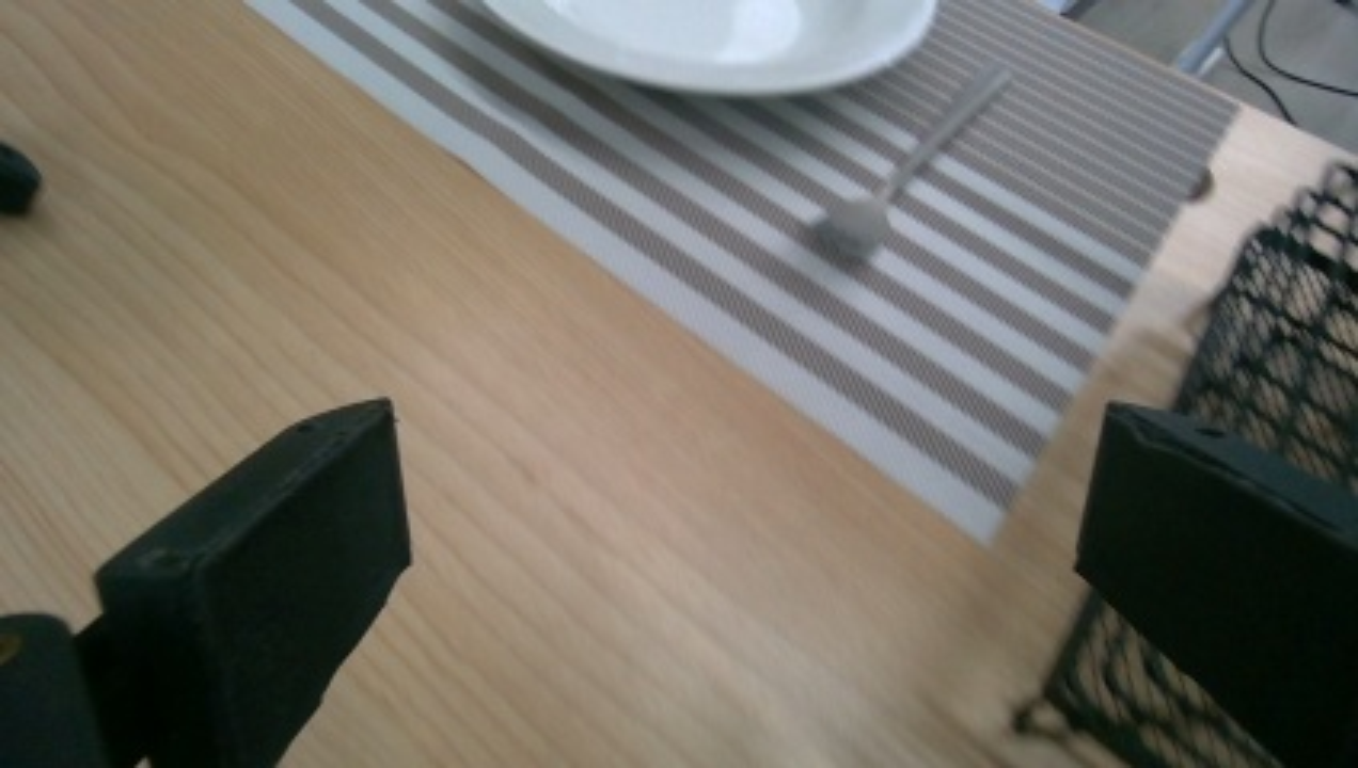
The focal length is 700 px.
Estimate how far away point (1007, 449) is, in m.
0.22
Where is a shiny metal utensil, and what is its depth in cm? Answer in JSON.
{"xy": [850, 228], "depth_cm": 26.5}
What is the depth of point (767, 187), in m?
0.28
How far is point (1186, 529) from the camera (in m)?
0.07
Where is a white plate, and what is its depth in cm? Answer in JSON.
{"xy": [741, 40], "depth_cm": 31.9}
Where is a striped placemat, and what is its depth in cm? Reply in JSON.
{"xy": [927, 347], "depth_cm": 24.1}
